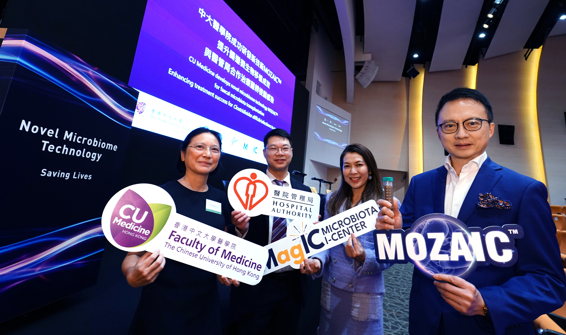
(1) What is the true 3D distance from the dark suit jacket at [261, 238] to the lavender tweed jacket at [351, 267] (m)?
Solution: distance from the dark suit jacket at [261, 238] to the lavender tweed jacket at [351, 267] is roughly 0.46 m
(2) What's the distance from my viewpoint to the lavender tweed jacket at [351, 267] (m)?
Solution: The depth of the lavender tweed jacket at [351, 267] is 1.23 m.
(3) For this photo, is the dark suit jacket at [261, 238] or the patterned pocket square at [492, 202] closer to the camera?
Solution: Of the two, the dark suit jacket at [261, 238] and the patterned pocket square at [492, 202], the one nearest the camera is the patterned pocket square.
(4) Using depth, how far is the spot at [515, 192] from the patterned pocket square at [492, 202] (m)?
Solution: As the crow flies, the spot at [515, 192] to the patterned pocket square at [492, 202] is 0.07 m.
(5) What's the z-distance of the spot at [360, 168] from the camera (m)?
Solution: From the viewpoint of this photo, the spot at [360, 168] is 1.34 m away.
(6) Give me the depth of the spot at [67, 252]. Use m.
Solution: From where the picture was taken, the spot at [67, 252] is about 1.55 m away.
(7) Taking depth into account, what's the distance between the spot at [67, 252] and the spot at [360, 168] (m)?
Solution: The spot at [67, 252] and the spot at [360, 168] are 1.72 m apart.
